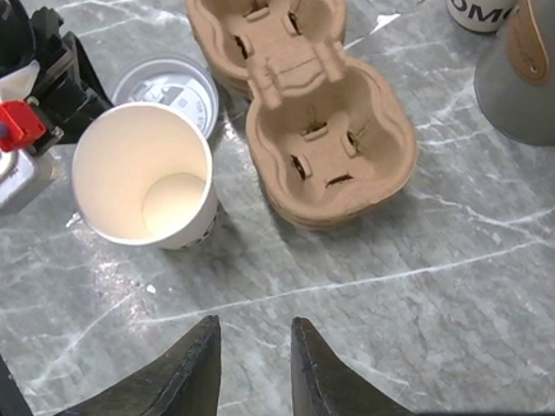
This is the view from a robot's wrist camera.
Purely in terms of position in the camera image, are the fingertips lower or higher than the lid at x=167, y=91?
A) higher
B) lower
B
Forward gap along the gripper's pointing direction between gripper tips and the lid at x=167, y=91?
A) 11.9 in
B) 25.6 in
A
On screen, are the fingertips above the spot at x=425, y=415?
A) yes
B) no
A
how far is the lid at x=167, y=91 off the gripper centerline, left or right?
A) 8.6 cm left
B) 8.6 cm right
A
